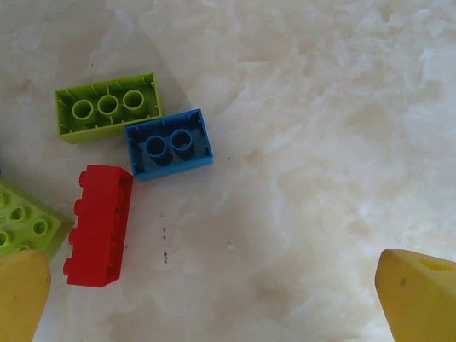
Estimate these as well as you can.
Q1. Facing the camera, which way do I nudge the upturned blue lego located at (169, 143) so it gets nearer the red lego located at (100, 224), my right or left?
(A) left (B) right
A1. B

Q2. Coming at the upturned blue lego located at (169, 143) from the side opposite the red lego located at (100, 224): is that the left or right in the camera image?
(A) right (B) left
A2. A

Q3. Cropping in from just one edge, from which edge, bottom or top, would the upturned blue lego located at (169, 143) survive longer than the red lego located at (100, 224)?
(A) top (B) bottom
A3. B

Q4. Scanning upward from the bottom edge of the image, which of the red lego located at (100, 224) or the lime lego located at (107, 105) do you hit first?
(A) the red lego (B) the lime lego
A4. A

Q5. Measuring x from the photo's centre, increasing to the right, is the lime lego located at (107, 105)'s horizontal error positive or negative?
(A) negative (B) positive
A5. A

